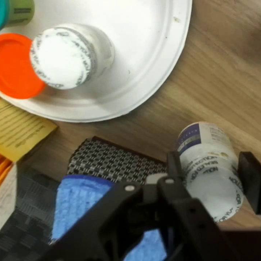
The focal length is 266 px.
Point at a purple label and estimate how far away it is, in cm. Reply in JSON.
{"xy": [190, 137], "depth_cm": 19.6}
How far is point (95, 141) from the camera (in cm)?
27.5
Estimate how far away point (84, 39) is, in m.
0.18
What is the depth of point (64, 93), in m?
0.26
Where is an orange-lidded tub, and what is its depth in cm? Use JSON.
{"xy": [13, 64], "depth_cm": 21.1}
